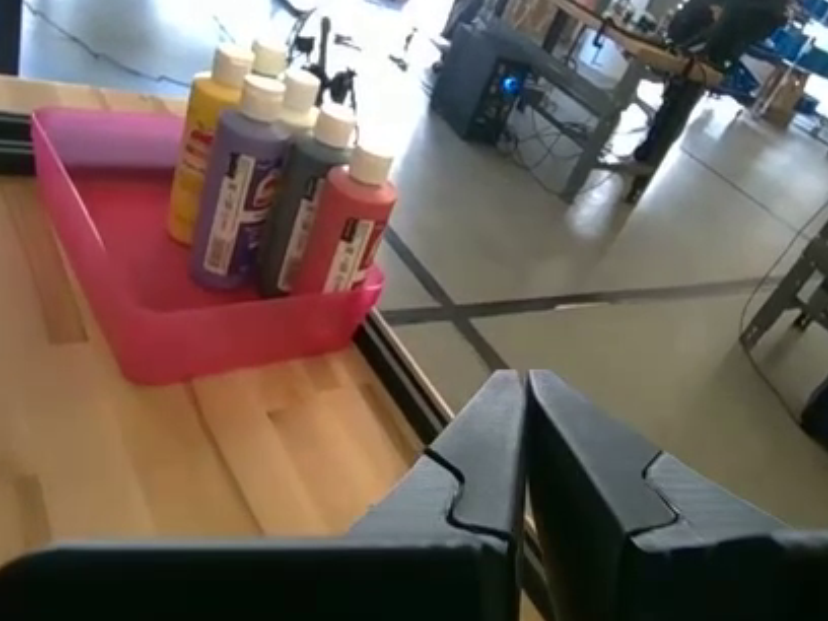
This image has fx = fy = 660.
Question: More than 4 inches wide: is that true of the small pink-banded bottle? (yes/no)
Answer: No.

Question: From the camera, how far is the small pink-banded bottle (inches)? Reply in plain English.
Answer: Relative to the camera, the small pink-banded bottle sits at a depth of 17.3 inches.

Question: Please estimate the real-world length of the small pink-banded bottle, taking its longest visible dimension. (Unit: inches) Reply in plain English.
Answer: The physical length of the small pink-banded bottle comes to roughly 4.1 inches.

